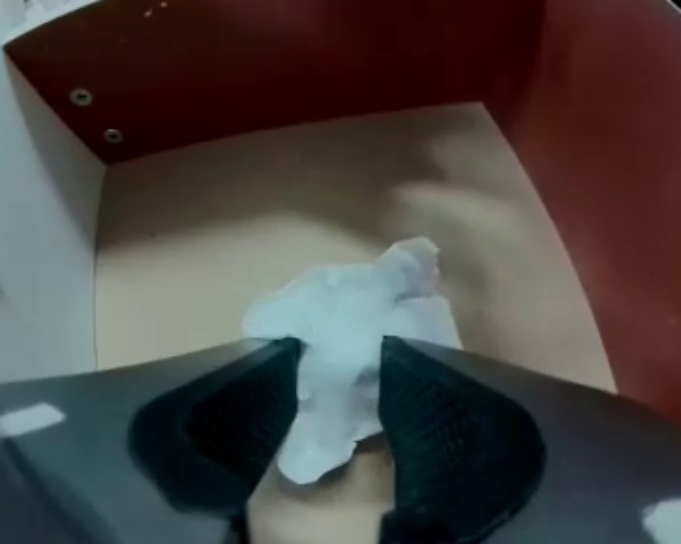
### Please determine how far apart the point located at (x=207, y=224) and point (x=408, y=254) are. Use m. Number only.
0.098

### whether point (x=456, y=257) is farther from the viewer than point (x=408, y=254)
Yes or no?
yes

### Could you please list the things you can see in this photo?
I can see a crumpled piece of material between two gripper fingers, inside a box-like space with walls, a flat base and two screws.

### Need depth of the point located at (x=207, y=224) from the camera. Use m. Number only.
0.134

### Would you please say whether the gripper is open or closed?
Partly open, with a gap between its fingers.

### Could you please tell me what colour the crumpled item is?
White, with a slightly bluish tint.

